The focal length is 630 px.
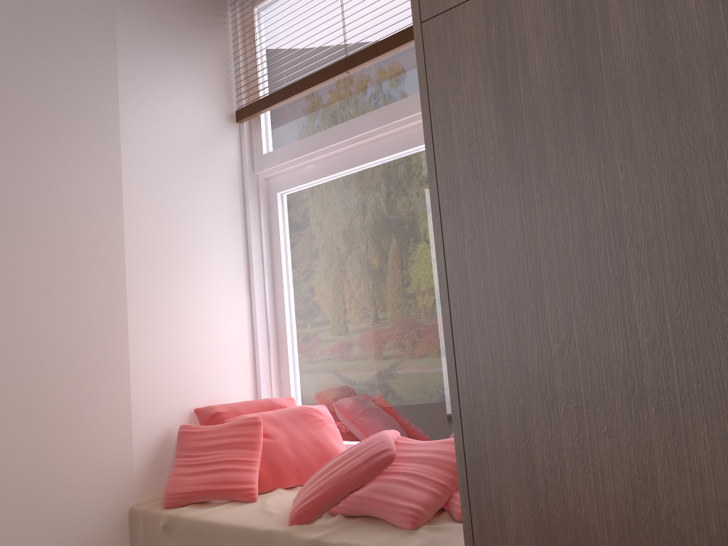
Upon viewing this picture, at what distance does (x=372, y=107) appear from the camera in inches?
98.4

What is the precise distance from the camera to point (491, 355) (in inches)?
54.5

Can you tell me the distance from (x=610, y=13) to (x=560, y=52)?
11 centimetres

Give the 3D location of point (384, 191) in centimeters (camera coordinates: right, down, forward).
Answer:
(8, -33, 252)

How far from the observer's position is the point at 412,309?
241 centimetres

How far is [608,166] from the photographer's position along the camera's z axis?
123 cm

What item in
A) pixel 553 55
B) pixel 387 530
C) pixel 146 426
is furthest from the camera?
pixel 146 426

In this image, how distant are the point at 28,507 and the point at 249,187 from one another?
1.54 meters

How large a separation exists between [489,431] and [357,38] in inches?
70.2

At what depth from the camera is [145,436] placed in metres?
2.37

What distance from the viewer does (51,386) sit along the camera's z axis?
7.21ft

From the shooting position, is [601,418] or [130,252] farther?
[130,252]

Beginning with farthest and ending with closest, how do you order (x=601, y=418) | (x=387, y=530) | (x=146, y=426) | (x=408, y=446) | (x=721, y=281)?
(x=146, y=426) → (x=408, y=446) → (x=387, y=530) → (x=601, y=418) → (x=721, y=281)

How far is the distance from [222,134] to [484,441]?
1998 mm

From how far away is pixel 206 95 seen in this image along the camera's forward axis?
2823 mm

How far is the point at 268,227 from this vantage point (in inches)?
115

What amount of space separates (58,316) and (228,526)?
3.17 feet

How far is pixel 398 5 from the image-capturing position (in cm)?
232

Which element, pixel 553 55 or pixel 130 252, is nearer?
pixel 553 55

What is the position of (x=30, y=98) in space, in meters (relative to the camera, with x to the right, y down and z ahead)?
(-1.21, -0.63, 2.29)

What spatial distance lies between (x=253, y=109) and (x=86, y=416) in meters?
1.46

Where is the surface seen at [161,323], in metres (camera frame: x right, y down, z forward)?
(-0.80, 0.20, 2.49)
